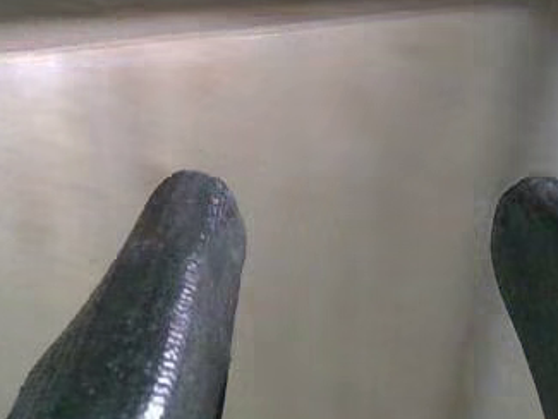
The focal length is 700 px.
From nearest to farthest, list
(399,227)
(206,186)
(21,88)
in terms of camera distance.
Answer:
1. (206,186)
2. (21,88)
3. (399,227)

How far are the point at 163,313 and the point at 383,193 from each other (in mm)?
503

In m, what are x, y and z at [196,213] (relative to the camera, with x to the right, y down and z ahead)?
(-0.010, 0.000, 0.087)

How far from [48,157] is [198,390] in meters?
0.421

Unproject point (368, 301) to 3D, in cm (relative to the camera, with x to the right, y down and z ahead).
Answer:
(7.9, 8.0, 62.8)

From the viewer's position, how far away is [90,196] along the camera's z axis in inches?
19.11

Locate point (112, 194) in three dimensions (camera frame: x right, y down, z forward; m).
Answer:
(-0.115, -0.011, 0.489)

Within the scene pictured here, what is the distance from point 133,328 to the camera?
66 mm

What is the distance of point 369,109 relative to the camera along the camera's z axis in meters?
0.510

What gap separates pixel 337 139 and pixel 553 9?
0.621 feet

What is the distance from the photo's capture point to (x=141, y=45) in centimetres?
43.4

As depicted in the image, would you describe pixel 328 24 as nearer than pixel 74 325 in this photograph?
No

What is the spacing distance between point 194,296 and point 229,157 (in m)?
0.429

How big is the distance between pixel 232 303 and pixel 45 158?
1.320ft

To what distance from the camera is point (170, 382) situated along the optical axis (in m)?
0.063

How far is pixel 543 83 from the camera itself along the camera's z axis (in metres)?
0.540

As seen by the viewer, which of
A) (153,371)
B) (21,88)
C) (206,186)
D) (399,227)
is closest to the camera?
(153,371)

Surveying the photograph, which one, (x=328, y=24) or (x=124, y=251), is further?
(x=328, y=24)

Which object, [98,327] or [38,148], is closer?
[98,327]

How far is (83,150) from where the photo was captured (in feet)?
1.521

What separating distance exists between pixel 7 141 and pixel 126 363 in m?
0.419

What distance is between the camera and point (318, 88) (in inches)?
19.19

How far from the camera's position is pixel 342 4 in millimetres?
456
